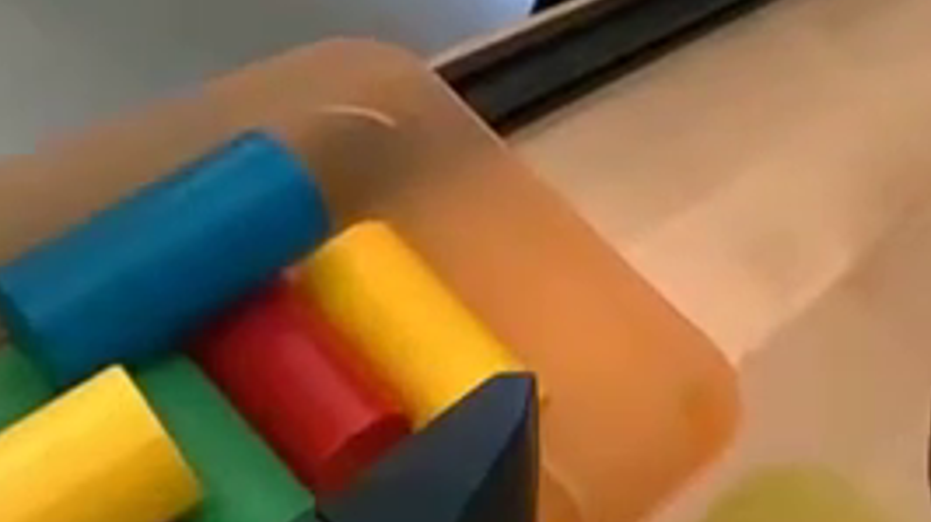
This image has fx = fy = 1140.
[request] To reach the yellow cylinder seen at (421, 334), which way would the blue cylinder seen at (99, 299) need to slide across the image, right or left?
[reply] right
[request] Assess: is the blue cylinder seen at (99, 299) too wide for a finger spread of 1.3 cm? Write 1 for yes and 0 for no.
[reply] 1
